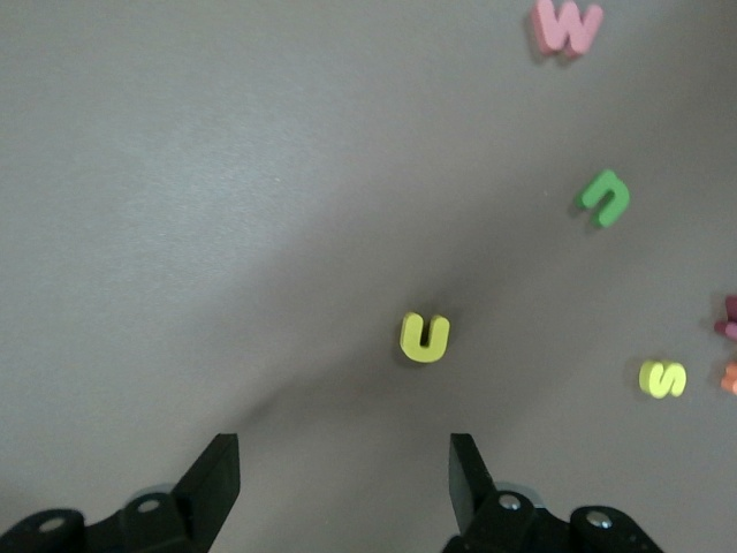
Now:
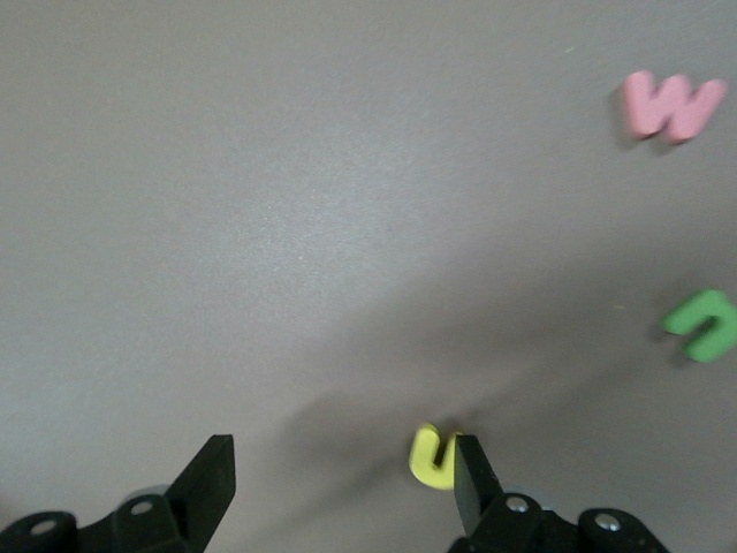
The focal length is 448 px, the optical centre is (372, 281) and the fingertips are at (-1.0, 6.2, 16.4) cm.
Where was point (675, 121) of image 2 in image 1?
[572, 39]
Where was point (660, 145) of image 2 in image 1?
[563, 59]
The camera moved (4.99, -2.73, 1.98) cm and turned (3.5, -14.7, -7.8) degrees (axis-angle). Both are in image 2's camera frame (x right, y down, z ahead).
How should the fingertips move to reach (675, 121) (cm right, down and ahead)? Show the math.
Same point in image 1: (572, 39)
Lens distortion: small
Without the rotation = (572, 39) rotated by (-3.5, 14.7, 7.8) degrees = (758, 76)
Shift in x = 758 - 675 = 83 px
Pixels from centre = 758 - 372 = 386 px
Depth = (focal length · move right - pixels from centre · move ahead) / shift = (448 · 4.99 - 386 · 1.98) / 83 = (2235.52 - 764.28) / 83 = 1471.24 / 83 = 17.7 cm
Right of the camera ≈ 12.1 cm
Down from the camera ≈ -6.5 cm
Offset = (right, down, depth) - fingertips = (12.1, -6.5, 17.7) - (-1.0, 6.2, 16.4) = (13.1, -12.7, 1.3) cm
Would closing now pinch that exact spot? no
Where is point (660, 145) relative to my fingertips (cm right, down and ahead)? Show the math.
Same point in image 1: (563, 59)
Lens distortion: small
Without the rotation = (563, 59) rotated by (-3.5, 14.7, 7.8) degrees = (744, 98)
Shift in x = 744 - 660 = 84 px
Pixels from centre = 744 - 372 = 372 px
Depth = (focal length · move right - pixels from centre · move ahead) / shift = (448 · 4.99 - 372 · 1.98) / 84 = (2235.52 - 736.56) / 84 = 1498.96 / 84 = 17.8 cm
Right of the camera ≈ 11.6 cm
Down from the camera ≈ -5.5 cm
Offset = (right, down, depth) - fingertips = (11.6, -5.5, 17.8) - (-1.0, 6.2, 16.4) = (12.6, -11.7, 1.4) cm
Would closing now pinch that exact spot? no
